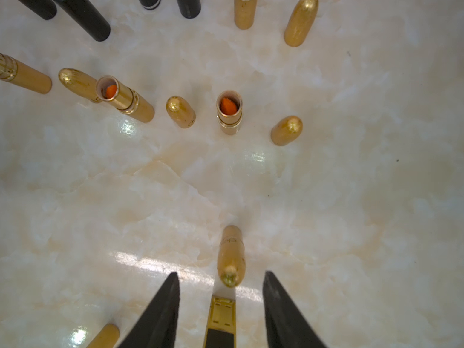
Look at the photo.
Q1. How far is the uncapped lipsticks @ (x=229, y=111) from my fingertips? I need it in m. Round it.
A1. 0.10

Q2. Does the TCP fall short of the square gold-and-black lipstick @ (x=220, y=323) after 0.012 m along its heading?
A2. Yep

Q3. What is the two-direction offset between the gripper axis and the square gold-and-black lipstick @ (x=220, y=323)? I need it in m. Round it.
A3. 0.00 to the left, 0.08 down

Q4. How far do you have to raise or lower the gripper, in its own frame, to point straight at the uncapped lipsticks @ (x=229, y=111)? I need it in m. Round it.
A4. 0.06 up

